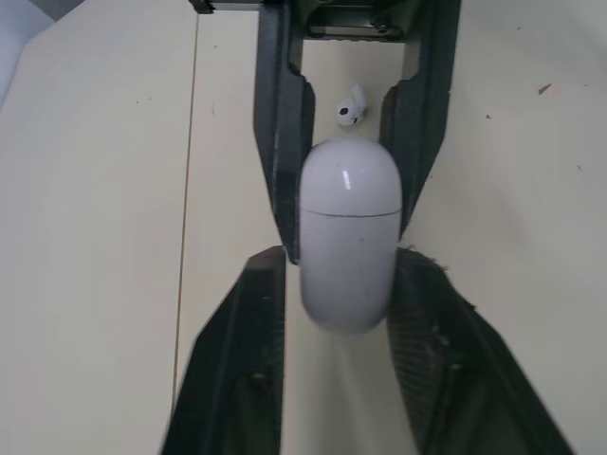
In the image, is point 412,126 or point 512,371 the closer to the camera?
point 512,371

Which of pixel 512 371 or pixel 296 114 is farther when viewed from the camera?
pixel 296 114

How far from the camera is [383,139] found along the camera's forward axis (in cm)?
10.7

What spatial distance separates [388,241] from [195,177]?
22.6 cm

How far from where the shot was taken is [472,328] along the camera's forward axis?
0.068m

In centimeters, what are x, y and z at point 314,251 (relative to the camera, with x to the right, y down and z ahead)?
(0.2, 0.5, 7.9)

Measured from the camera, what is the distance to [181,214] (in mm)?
268

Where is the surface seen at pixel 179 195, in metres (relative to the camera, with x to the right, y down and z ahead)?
(-0.093, -0.024, 0.278)

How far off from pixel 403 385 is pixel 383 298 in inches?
0.71

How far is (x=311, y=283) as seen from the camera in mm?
81

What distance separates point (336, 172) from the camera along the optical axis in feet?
0.247

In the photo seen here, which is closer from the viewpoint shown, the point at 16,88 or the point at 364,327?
the point at 364,327

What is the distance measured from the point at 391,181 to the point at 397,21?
0.056 metres

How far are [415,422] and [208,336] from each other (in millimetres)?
44

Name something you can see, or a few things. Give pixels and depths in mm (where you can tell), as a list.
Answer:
- white earbud case (349, 275): 77 mm
- pale counter (95, 236)

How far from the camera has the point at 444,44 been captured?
0.095m

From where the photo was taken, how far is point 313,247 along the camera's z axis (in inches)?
3.12

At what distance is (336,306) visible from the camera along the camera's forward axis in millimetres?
79
